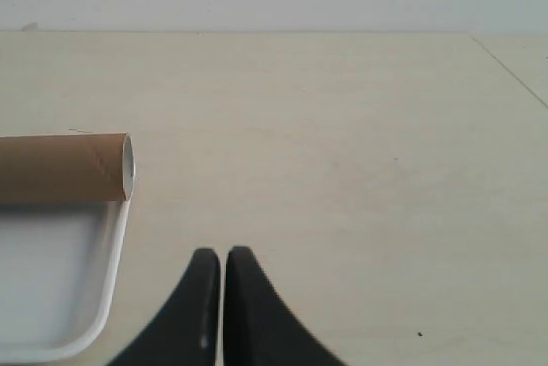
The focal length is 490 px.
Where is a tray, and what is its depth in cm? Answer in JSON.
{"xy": [12, 284], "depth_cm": 32.7}
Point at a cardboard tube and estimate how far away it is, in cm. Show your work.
Position in the image: (50, 169)
Edges: (20, 137), (22, 203)
Span in the image = √((22 - 20)² + (203 - 137)²) = 66 px
Physical span ≈ 4.7 cm
Depth = focal length × physical span / span in the image = 490 × 4.7 / 66 = 34.9 cm
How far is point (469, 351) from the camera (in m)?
0.29
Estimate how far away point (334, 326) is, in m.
0.30
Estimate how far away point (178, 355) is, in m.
0.07
